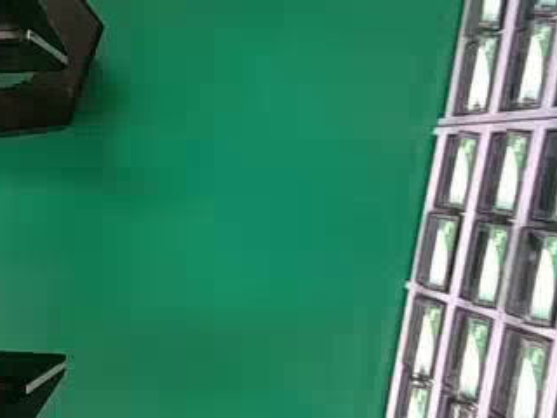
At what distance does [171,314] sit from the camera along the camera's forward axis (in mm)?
306

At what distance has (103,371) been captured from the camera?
290 millimetres

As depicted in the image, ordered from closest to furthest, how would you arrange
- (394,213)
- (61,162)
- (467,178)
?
(61,162) < (467,178) < (394,213)

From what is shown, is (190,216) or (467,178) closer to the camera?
(190,216)

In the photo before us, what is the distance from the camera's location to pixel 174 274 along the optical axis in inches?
11.99

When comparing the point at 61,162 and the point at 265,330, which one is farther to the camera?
the point at 265,330

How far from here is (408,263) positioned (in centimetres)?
39.8

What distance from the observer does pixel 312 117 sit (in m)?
0.339

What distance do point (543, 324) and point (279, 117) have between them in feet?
0.863

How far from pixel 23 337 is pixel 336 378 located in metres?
0.283

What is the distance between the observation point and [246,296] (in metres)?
0.331

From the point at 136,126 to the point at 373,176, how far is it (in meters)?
0.221

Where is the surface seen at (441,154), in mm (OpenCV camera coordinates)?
(160, -54, 385)

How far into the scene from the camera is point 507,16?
35.3 centimetres

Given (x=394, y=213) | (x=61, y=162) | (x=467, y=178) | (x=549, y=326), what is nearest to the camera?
(x=61, y=162)

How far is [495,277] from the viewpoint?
1.083 ft

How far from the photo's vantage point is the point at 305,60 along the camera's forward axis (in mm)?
331

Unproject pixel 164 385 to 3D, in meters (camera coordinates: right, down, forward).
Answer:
(-0.097, 0.150, 0.310)

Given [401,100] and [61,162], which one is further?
[401,100]

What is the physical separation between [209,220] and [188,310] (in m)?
0.079

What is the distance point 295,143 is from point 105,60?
166 millimetres

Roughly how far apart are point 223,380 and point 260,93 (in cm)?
25.3

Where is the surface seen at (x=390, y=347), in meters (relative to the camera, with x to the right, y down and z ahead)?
(0.116, 0.145, 0.400)
